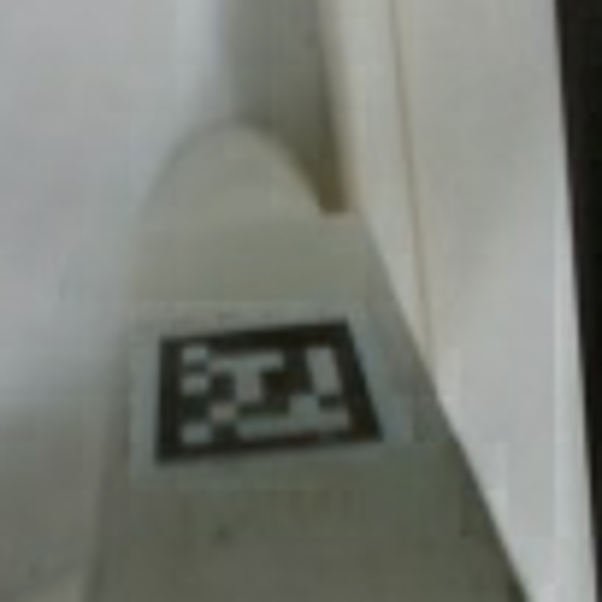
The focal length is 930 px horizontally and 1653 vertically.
estimated depth of the point at column 32, row 250 = 15 cm.
depth at the point at column 545, row 486 = 14 cm.
spatial distance the point at column 32, row 250 to the point at column 380, row 581 = 10 cm.
